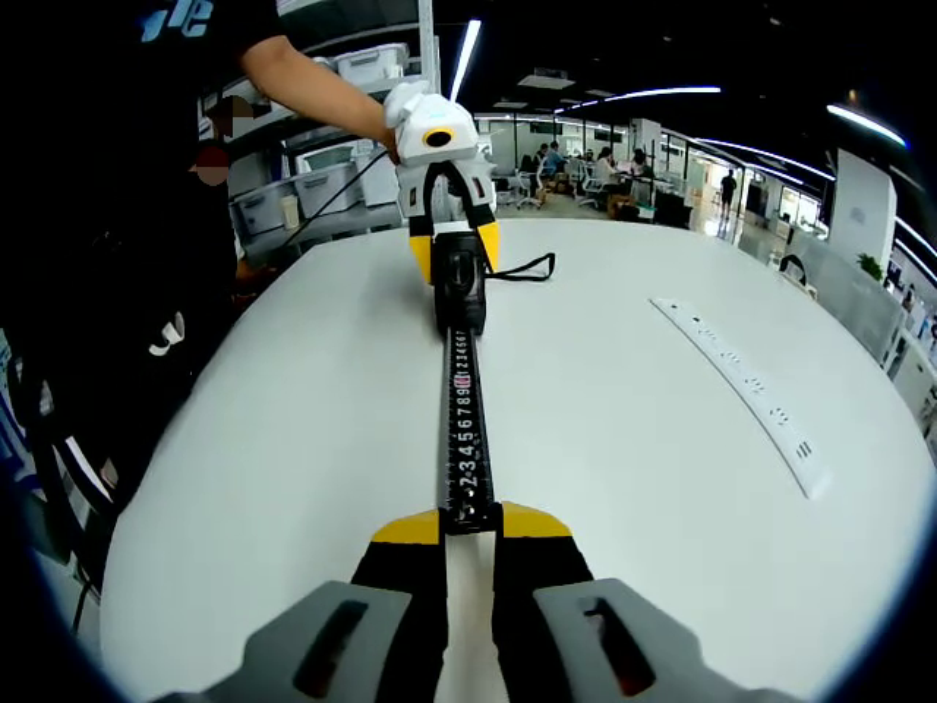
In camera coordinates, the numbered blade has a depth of 13.1 cm.
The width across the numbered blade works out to 2.0 cm.
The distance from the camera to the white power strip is 24.4 cm.
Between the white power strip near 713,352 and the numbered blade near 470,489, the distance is 27.8 cm.
